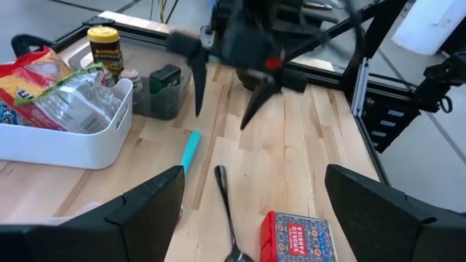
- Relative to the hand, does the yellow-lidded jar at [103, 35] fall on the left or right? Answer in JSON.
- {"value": "left"}
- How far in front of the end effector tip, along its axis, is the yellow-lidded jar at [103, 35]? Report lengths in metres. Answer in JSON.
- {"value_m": 0.347}
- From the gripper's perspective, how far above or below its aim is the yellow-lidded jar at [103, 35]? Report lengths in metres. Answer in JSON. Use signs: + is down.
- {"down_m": -0.077}
